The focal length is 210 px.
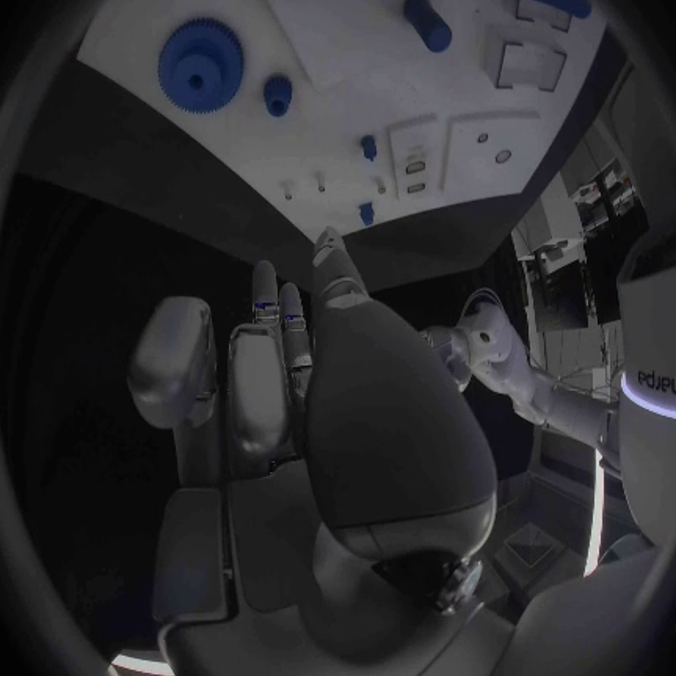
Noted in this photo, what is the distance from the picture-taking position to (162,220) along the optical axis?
0.21m

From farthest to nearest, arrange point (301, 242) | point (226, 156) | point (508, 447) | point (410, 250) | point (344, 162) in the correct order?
point (508, 447) → point (410, 250) → point (301, 242) → point (344, 162) → point (226, 156)

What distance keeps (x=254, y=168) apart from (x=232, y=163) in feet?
0.08

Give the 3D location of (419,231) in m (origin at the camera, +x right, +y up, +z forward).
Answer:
(0.163, 0.169, 0.379)

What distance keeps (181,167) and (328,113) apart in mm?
158

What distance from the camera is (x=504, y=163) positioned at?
186 millimetres

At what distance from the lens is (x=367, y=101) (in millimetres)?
137

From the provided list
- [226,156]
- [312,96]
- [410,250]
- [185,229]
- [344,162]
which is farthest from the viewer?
[410,250]

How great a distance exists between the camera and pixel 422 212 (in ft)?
1.04

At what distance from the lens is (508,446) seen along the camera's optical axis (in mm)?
1096

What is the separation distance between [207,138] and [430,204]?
0.32m

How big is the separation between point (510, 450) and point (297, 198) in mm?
1688

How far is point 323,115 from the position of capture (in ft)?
0.48

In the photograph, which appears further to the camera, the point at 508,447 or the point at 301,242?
the point at 508,447

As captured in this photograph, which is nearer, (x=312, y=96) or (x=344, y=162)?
(x=312, y=96)

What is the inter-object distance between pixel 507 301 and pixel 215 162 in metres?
1.68

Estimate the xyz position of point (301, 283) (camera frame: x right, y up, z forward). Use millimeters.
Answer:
(-102, 125, 583)

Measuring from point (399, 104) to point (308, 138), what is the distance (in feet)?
0.30

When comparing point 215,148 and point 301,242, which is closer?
point 215,148

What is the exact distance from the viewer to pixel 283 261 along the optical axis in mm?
428

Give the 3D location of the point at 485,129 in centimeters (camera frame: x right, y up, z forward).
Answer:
(15.6, 17.5, 14.6)

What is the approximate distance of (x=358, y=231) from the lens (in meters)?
0.36

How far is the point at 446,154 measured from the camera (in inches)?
7.48
